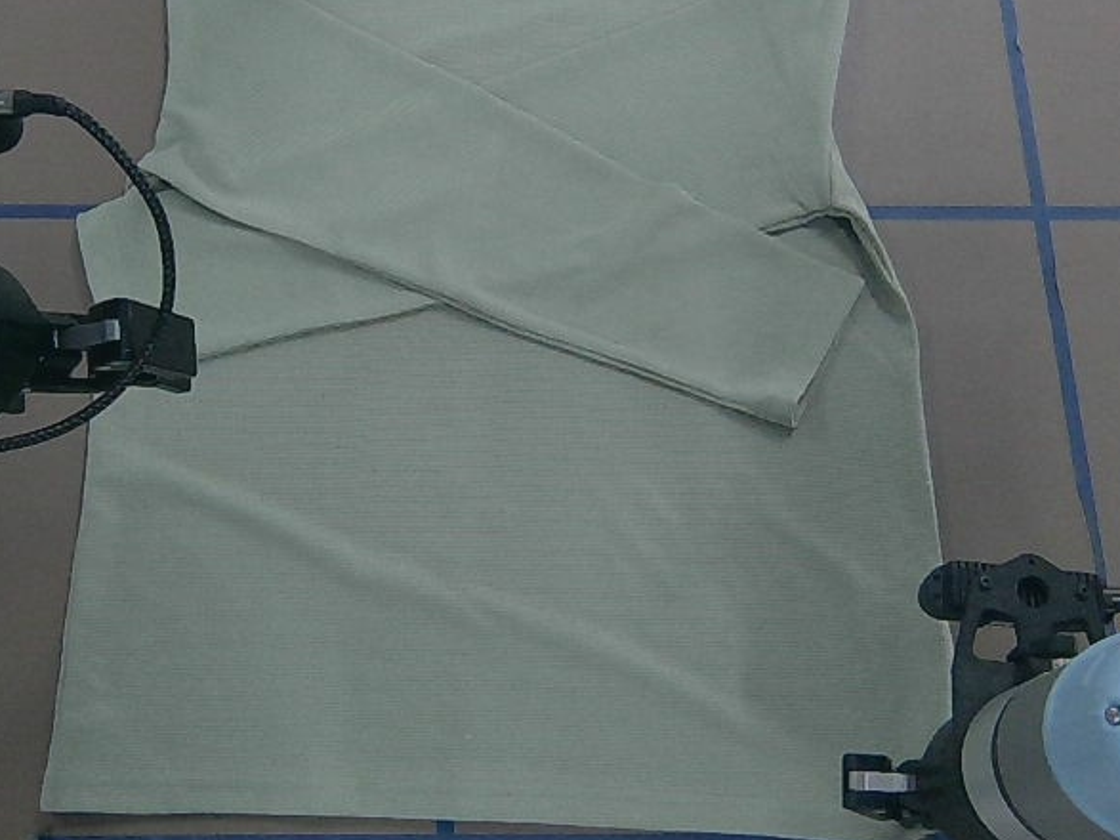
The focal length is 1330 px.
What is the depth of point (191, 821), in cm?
76.1
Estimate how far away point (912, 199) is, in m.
0.903
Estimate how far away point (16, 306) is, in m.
0.542
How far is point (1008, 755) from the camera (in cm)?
53.3
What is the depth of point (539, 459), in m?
0.832
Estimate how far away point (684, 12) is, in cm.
94.7
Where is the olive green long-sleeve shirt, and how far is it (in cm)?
(510, 346), 86.5 cm
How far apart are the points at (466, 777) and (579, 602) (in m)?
0.122
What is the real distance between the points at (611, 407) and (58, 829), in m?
0.412
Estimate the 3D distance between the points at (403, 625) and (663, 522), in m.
0.171
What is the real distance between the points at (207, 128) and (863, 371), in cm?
46.2
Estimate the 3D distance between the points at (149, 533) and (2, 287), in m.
0.312
